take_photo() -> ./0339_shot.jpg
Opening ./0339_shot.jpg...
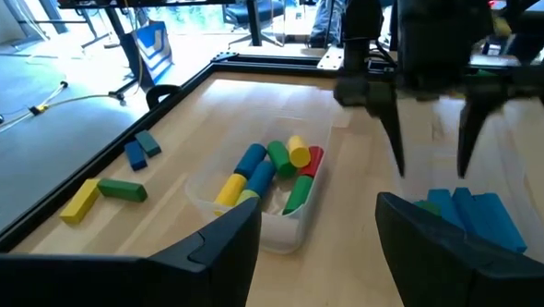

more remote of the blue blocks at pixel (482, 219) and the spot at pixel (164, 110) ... the spot at pixel (164, 110)
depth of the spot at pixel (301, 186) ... 39.0 cm
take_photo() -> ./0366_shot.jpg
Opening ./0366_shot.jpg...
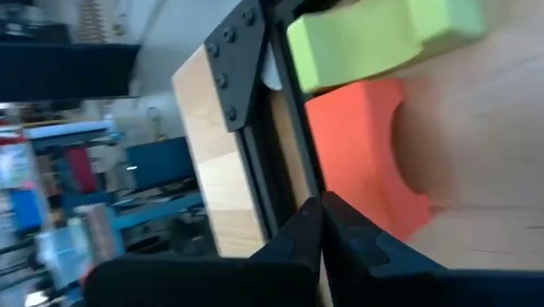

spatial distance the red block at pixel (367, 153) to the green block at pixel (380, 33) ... 4.7 cm
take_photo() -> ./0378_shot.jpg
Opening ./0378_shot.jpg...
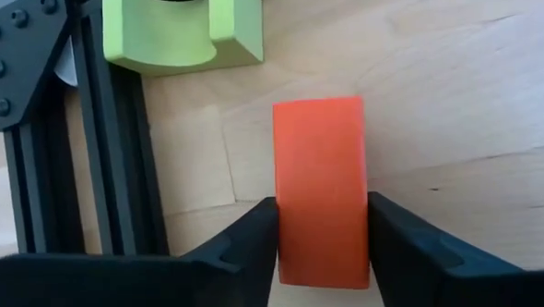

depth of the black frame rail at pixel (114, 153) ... 14.2 cm
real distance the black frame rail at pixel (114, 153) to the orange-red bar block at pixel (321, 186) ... 10.3 cm
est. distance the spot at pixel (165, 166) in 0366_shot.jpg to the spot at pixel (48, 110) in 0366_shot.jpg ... 285.3 cm
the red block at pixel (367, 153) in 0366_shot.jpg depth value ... 11.5 cm
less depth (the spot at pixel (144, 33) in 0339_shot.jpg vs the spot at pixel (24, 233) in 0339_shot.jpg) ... the spot at pixel (24, 233) in 0339_shot.jpg
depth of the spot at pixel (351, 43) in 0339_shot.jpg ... 64.2 cm
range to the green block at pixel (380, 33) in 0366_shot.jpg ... 11.4 cm
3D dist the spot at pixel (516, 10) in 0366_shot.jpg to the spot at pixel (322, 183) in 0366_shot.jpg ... 10.2 cm
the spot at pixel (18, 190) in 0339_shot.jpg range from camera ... 191.4 cm
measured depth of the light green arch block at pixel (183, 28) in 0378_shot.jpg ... 13.5 cm
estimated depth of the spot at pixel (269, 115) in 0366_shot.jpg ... 18.7 cm
